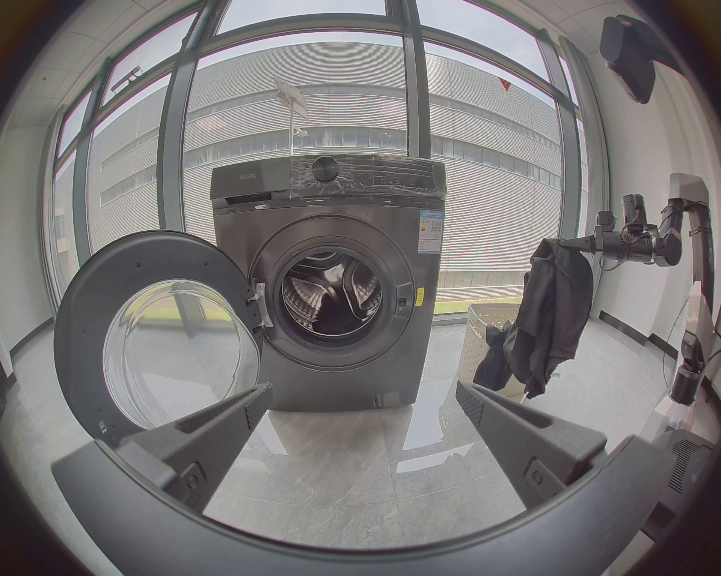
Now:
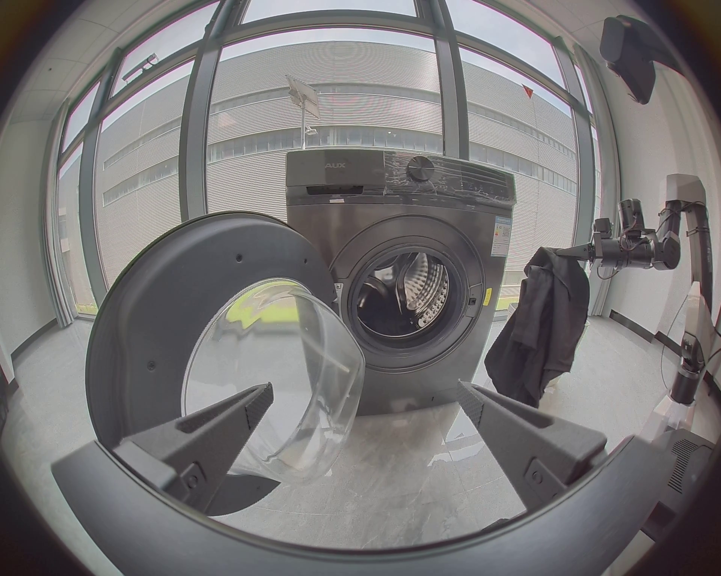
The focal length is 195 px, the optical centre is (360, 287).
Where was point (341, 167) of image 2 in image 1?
[254, 177]
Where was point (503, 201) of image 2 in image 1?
[427, 193]
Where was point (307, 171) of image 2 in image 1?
[225, 184]
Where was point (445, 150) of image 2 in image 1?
[409, 147]
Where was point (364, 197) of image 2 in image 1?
[275, 202]
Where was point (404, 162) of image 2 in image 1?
[309, 165]
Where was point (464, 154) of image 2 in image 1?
[425, 150]
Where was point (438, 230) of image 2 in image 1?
[352, 229]
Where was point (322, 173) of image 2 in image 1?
[238, 184]
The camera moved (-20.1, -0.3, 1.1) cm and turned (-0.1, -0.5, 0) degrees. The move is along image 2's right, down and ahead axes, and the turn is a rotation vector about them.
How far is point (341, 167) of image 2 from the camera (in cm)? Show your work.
Match in image 1: (254, 177)
Lens distortion: too large to triangulate
Estimated depth ≈ 37.1 cm
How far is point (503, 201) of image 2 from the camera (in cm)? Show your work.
Match in image 1: (427, 193)
Lens distortion: too large to triangulate
Estimated depth ≈ 40.8 cm
